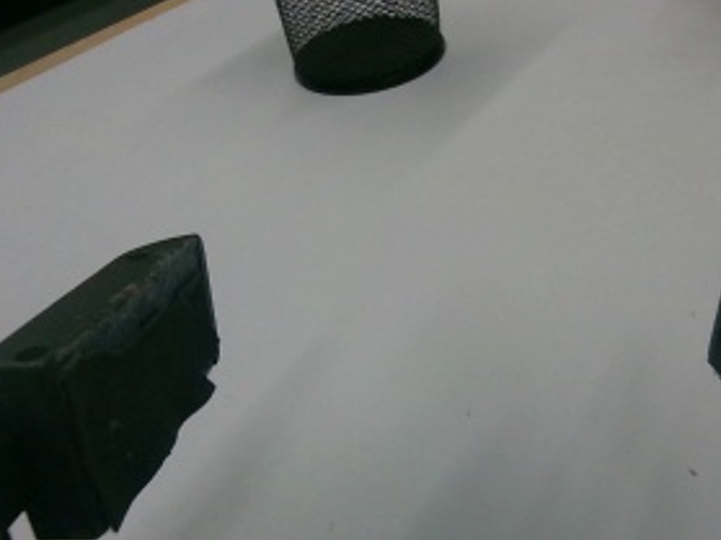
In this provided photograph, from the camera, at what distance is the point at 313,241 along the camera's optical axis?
8.20 inches

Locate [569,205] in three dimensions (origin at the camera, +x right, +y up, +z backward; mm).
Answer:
(74, 23, -193)

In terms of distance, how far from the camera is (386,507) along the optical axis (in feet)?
0.427

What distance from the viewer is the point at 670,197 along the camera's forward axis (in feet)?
0.604

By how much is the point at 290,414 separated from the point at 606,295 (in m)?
0.097

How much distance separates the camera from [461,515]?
12.4cm

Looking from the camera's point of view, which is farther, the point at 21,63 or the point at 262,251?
the point at 21,63

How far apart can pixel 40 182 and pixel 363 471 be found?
0.234m

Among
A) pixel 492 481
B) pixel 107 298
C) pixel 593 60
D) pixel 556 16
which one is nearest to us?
pixel 107 298

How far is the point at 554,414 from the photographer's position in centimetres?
13.6

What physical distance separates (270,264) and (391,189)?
0.184 ft

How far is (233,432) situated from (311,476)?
0.027 metres

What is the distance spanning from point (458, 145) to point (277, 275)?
95mm

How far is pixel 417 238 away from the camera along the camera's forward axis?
0.648ft

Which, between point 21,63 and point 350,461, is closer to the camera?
point 350,461

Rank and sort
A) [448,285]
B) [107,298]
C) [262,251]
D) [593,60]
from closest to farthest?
[107,298] < [448,285] < [262,251] < [593,60]

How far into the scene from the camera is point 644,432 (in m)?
0.127

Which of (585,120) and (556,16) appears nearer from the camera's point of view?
(585,120)

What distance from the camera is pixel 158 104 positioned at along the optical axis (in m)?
0.329

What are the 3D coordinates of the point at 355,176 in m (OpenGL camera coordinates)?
(-0.001, 0.038, -0.234)

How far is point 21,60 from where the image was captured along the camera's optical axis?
1.557m

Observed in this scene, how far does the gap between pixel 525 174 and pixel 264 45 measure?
22.0 cm

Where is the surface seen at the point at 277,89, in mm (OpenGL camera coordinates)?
(-43, 97, -311)
